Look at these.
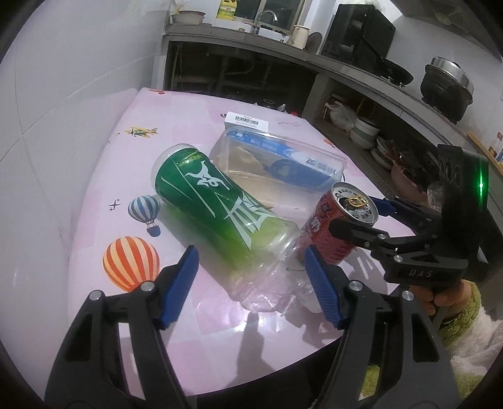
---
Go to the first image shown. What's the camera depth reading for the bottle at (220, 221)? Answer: approximately 15.2 centimetres
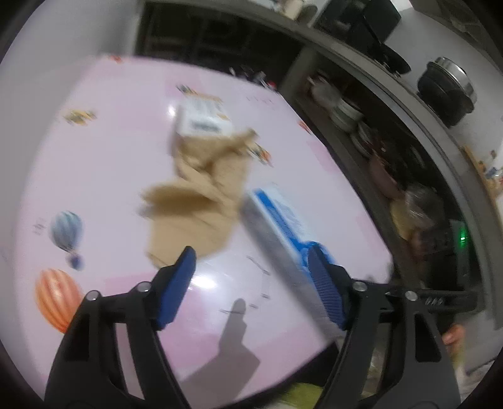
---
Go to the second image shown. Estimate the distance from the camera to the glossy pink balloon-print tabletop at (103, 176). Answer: approximately 17.3 centimetres
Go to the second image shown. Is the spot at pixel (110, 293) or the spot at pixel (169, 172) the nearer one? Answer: the spot at pixel (110, 293)
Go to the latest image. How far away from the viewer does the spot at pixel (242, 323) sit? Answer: approximately 15.9 centimetres
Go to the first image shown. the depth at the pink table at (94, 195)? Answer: approximately 18.2 centimetres
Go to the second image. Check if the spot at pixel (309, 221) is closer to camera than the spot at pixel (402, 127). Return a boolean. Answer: true
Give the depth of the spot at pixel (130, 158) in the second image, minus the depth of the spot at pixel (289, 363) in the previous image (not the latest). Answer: 8.1 centimetres
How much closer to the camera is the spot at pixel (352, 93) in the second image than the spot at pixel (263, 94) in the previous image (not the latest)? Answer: 32.2 centimetres
